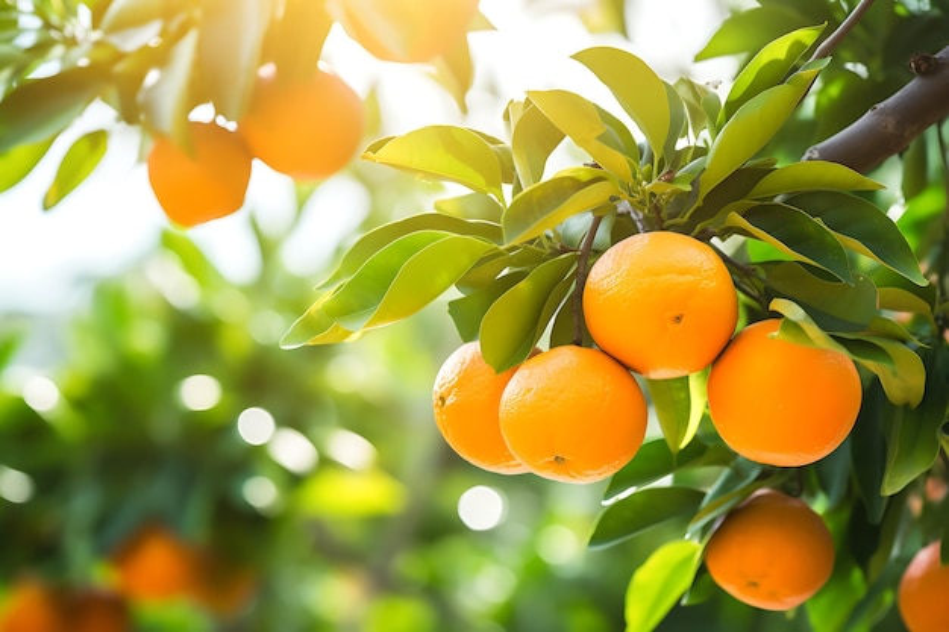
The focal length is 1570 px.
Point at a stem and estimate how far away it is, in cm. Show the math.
Location: (582, 279)
Edges: (573, 343), (593, 215)
Span in the image = sqrt((593 - 573)**2 + (343 - 215)**2) = 130 px
Actual span ~ 6.3 cm
Depth = focal length * actual span / span in the image = 1570 * 6.3 / 130 = 76.1 cm
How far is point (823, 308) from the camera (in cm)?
75.9
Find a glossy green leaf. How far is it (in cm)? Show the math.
Location: (404, 229)
Edges: (319, 285), (499, 226)
Span in the image = sqrt((499 - 319)**2 + (285 - 226)**2) = 189 px
Actual span ~ 10.0 cm
Depth = focal length * actual span / span in the image = 1570 * 10.0 / 189 = 83.1 cm
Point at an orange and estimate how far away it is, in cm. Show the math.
Location: (661, 303)
Edges: (587, 279), (734, 328)
Span in the image = sqrt((734 - 587)**2 + (328 - 279)**2) = 155 px
Actual span ~ 7.2 cm
Depth = focal length * actual span / span in the image = 1570 * 7.2 / 155 = 72.9 cm
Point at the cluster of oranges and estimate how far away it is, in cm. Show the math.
Location: (655, 343)
Edges: (434, 397), (849, 358)
Span in the image = sqrt((849 - 434)**2 + (397 - 358)**2) = 417 px
Actual span ~ 19.6 cm
Depth = focal length * actual span / span in the image = 1570 * 19.6 / 417 = 73.8 cm
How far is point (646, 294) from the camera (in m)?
0.723
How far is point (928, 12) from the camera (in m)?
0.977
